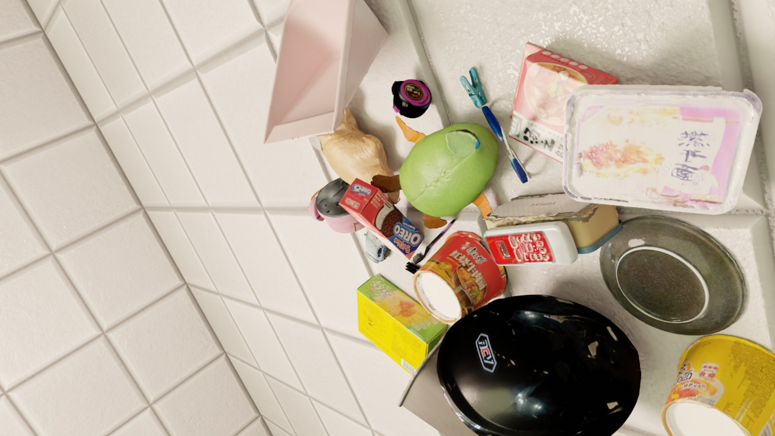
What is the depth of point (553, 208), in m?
0.716
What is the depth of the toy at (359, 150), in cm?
100.8
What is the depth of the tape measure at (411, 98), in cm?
84.8
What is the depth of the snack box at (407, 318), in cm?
122.6
